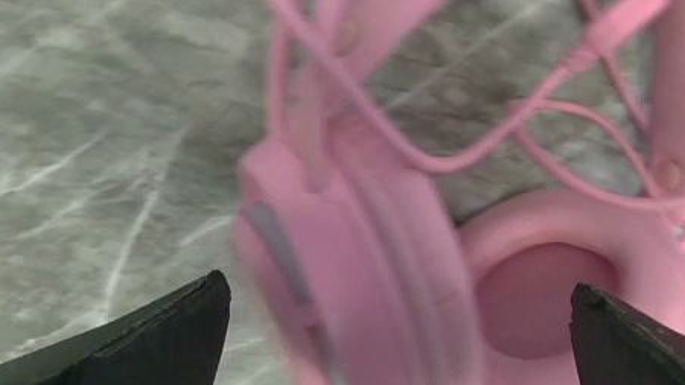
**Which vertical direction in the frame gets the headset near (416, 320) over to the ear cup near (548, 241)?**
Up

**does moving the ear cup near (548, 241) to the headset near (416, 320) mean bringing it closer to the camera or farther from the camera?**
Closer

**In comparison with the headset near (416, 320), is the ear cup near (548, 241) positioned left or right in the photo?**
Right

